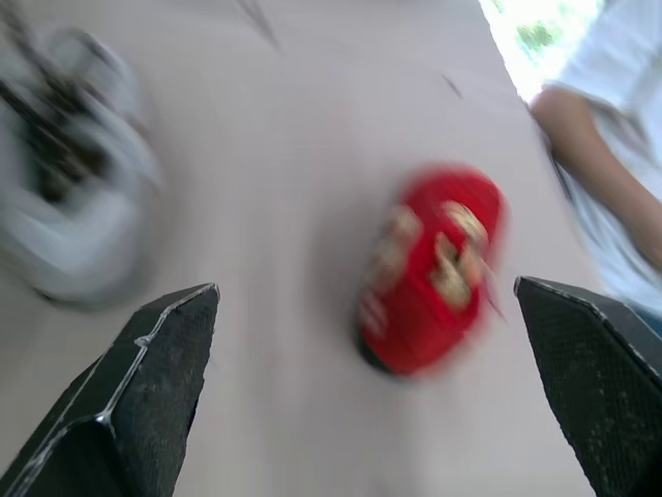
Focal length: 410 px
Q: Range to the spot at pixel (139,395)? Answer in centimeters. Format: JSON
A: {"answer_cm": 6.3}
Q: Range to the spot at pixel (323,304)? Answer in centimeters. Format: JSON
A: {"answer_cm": 22.1}
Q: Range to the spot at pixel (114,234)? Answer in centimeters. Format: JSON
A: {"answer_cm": 16.1}
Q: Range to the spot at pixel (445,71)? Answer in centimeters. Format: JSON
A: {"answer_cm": 39.3}
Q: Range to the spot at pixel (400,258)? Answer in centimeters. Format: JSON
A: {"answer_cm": 19.3}
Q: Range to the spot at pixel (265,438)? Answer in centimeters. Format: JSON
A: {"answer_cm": 17.6}
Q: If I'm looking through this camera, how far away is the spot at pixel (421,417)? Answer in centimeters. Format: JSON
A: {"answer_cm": 20.3}
